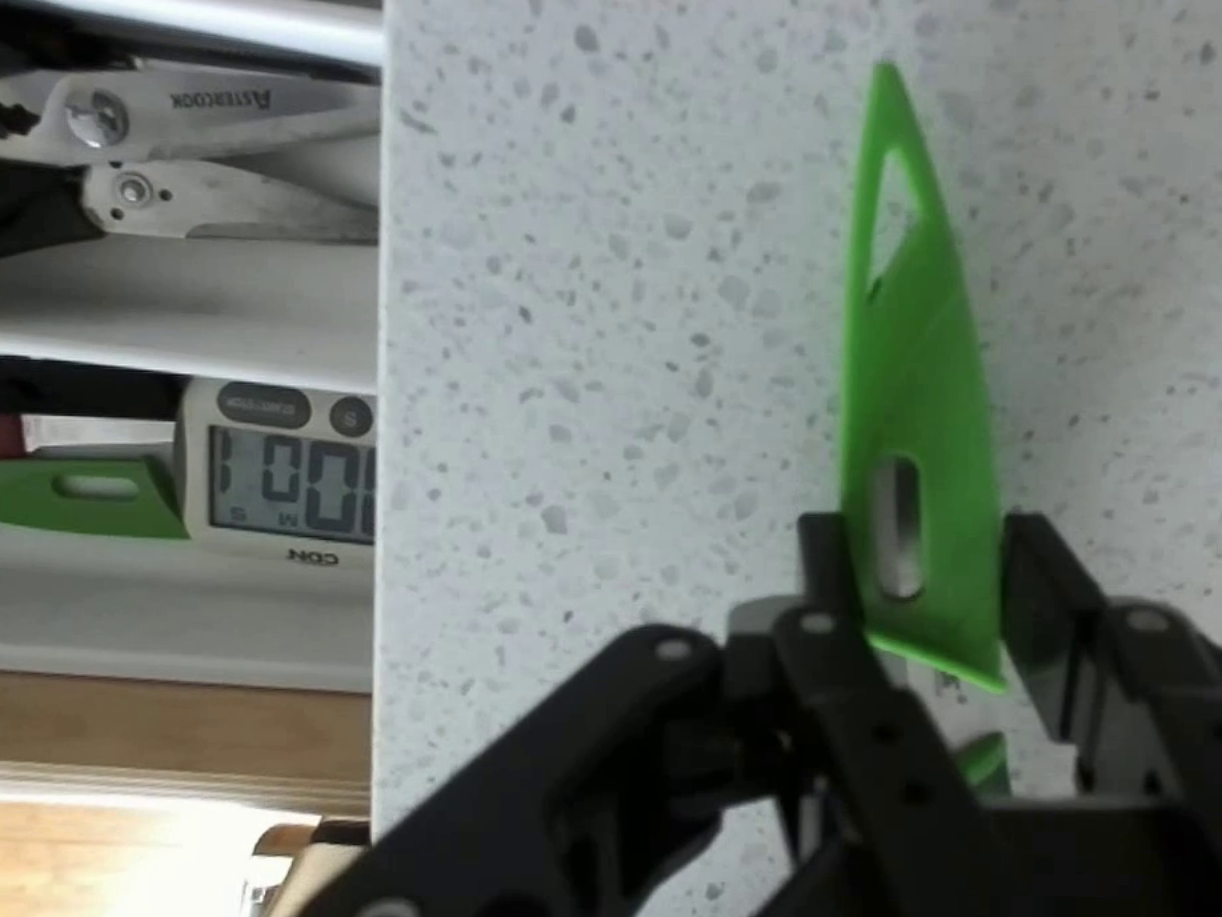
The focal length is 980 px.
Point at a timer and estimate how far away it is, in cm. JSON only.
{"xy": [288, 459], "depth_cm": 30.9}
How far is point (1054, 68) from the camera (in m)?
0.158
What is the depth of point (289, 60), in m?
0.272
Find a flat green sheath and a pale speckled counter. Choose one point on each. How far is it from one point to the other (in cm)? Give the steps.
Flat green sheath: pixel (928, 360), depth: about 14.9 cm
Pale speckled counter: pixel (628, 335), depth: about 16.5 cm
Difference in the image plane: about 4.8 cm
Depth difference = 16.5 - 14.9 = 1.6 cm
Straight-line distance = sqrt(difference in the image plane^2 + depth difference^2) = sqrt(4.8^2 + 1.6^2) = 5.1 cm
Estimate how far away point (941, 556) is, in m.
0.155
